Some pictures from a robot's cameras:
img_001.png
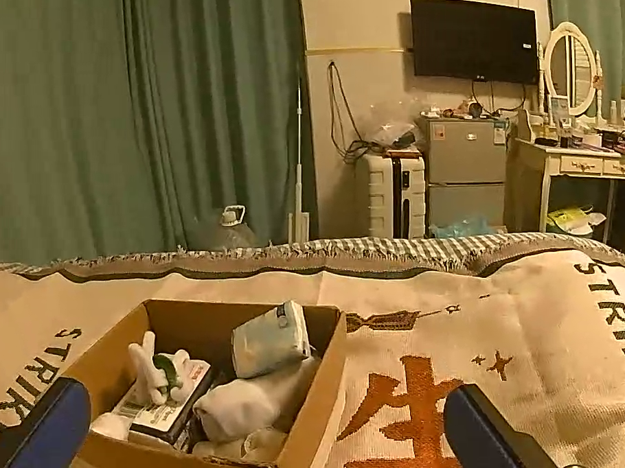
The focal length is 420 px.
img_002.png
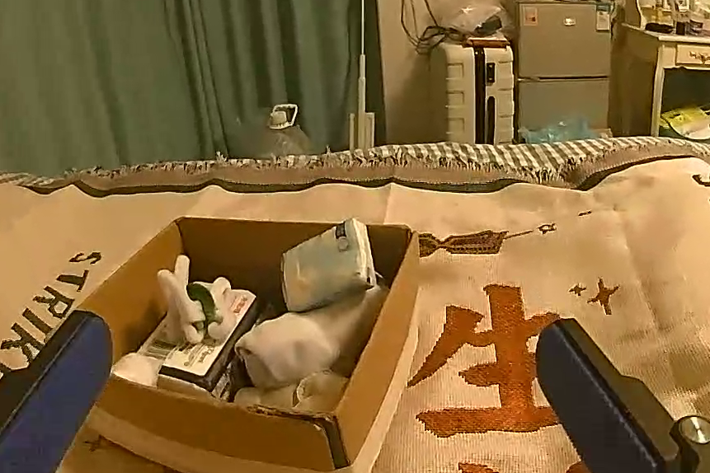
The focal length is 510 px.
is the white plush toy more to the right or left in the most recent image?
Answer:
left
